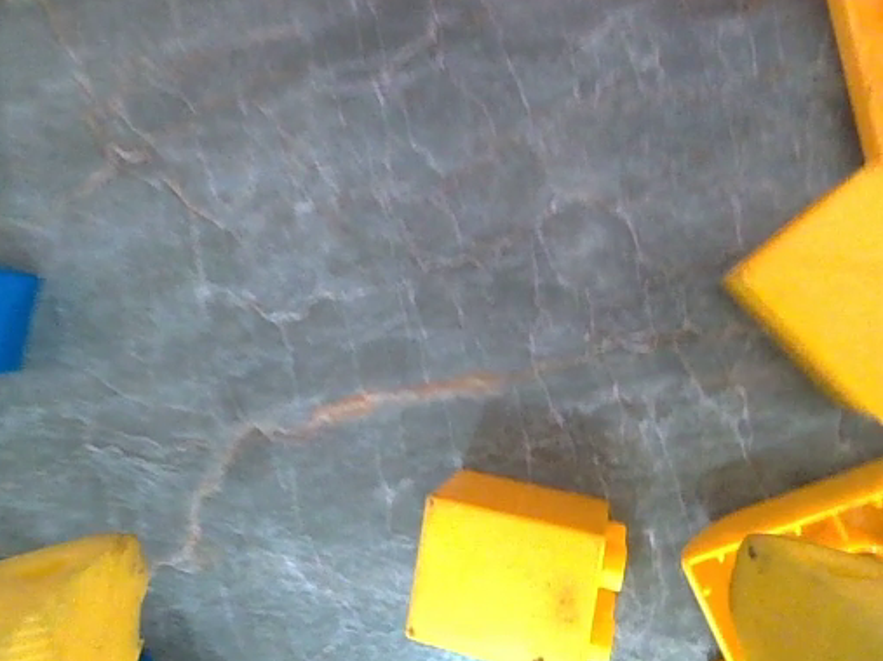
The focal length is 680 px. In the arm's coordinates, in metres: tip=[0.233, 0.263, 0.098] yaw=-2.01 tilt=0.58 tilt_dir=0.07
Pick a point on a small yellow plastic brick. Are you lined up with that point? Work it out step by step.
Small yellow plastic brick: at (509, 576)
Going straight down, the gripper lands at: (537, 466)
Error right in the image ≈ -0.001 m
Error up in the image ≈ -0.018 m
Image right, in the arm's axes = (cos(yaw), sin(yaw)) = (cos(-2.01), sin(-2.01)) = (-0.425, -0.905)
Image up, in the arm's axes = (-sin(yaw), cos(yaw)) = (0.905, -0.425)
Move = error right · image right + error up · image up = -0.001 · (-0.425, -0.905) + (-0.018) · (0.905, -0.425) = (-0.016, 0.009) m
Target = tip + move = (0.233, 0.263) + (-0.016, 0.009) = (0.217, 0.272) m
Distance to move = √((-0.016)² + 0.009²) = 0.018 m
Lined up (within 0.02 m)? 0.018 < 0.02, so yes
